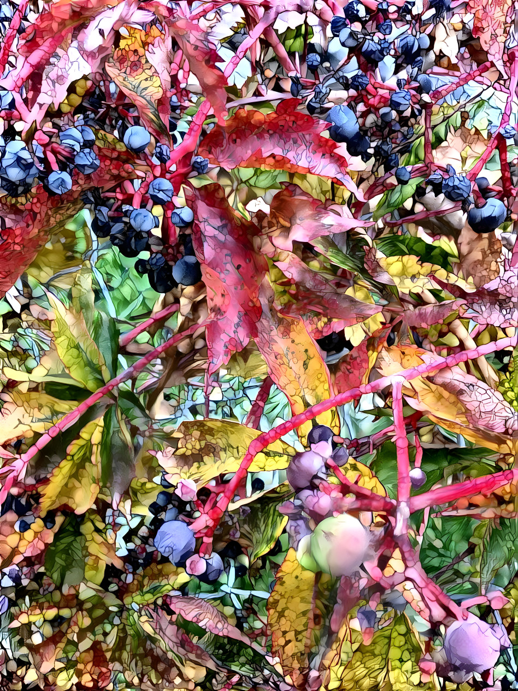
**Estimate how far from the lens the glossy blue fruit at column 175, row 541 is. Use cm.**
17.1cm

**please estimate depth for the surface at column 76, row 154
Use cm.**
17.4cm

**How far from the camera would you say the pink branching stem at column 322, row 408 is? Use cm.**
17.5cm

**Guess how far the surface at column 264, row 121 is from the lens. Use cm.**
17.5cm

